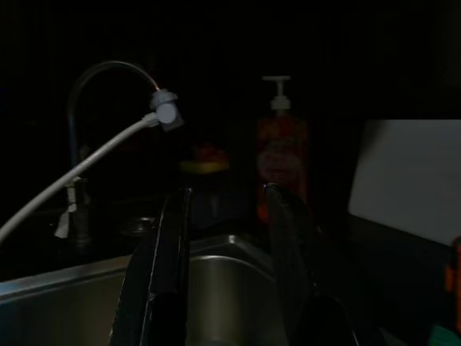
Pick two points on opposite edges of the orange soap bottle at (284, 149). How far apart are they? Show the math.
Real size ≈ 8.6 cm
Edge pixels: (257, 149), (305, 149)
Size in pixels = 305 - 257 = 48 px
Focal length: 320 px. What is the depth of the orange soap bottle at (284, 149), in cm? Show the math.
Distance = focal length × real size / size in pixels = 320 × 8.6 / 48 = 57.3 cm
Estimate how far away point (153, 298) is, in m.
0.063
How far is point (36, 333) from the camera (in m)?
0.466
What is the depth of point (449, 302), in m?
0.361
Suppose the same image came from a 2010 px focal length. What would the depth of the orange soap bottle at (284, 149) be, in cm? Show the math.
Distance = focal length × real size / size in pixels = 2010 × 8.6 / 48 = 360.1 cm
